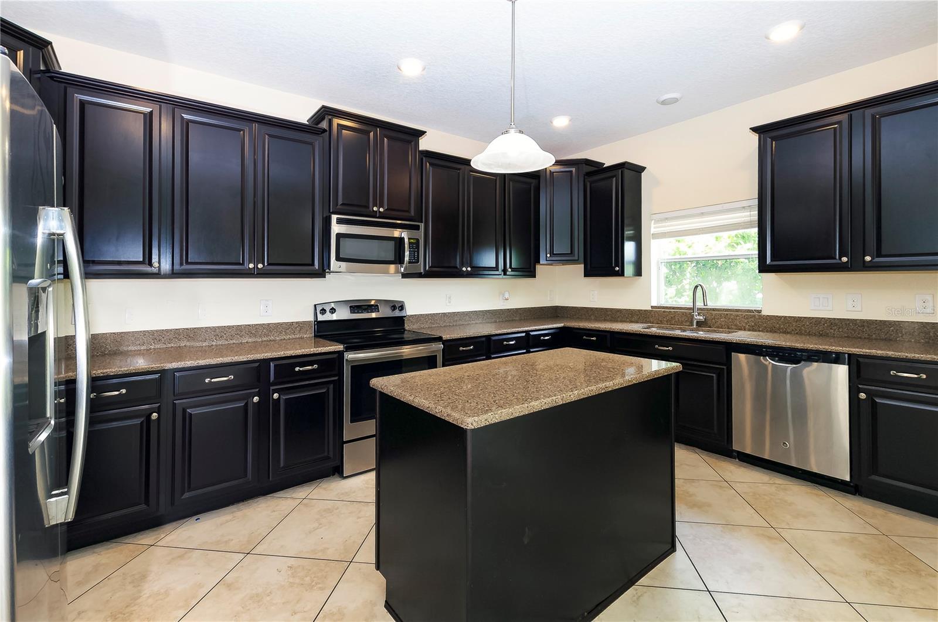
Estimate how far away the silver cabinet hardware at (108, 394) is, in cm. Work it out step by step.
Opposite edges: (90, 396), (126, 391)
Real size ≈ 18.1 cm
Size in the image = √((126 - 90)² + (396 - 391)²) = 36 px
Focal length ≈ 390 px
Depth = focal length · real size / size in the image = 390 · 18.1 / 36 = 196.1 cm
